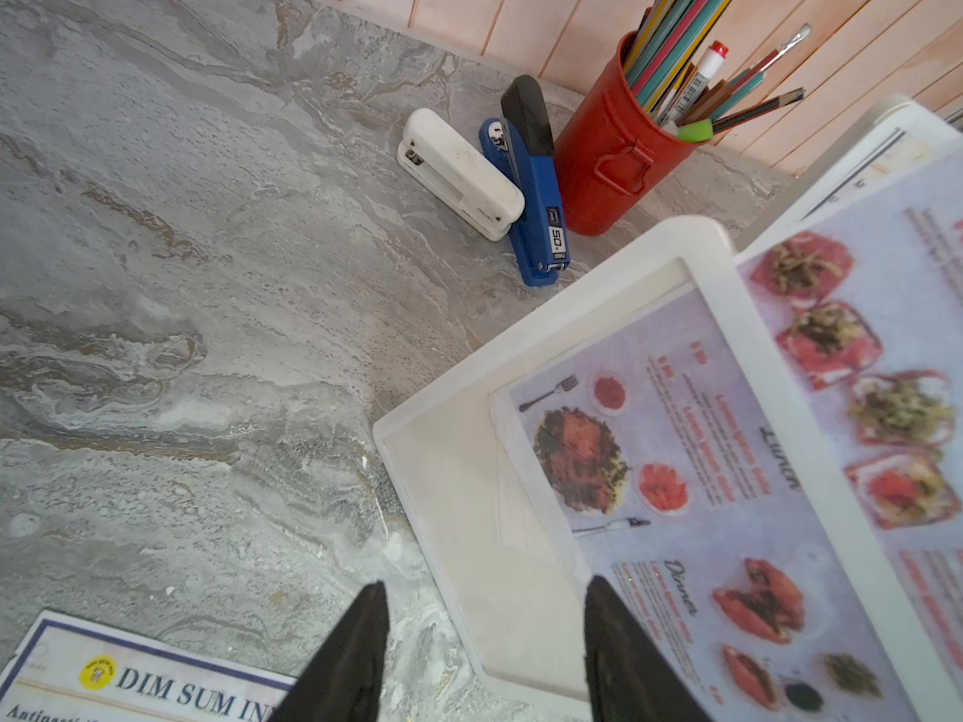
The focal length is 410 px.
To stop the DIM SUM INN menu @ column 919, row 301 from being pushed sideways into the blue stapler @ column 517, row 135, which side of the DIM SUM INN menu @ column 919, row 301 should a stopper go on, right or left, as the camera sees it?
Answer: Left.
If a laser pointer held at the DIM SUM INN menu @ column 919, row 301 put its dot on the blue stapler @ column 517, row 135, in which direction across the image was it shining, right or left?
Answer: Left.
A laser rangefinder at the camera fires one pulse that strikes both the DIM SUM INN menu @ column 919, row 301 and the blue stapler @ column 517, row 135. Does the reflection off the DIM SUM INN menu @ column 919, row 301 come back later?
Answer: No.
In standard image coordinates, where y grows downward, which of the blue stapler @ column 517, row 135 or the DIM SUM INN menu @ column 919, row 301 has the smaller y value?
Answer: The blue stapler.
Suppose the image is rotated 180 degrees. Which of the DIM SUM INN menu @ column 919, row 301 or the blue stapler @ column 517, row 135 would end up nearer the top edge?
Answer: The DIM SUM INN menu.
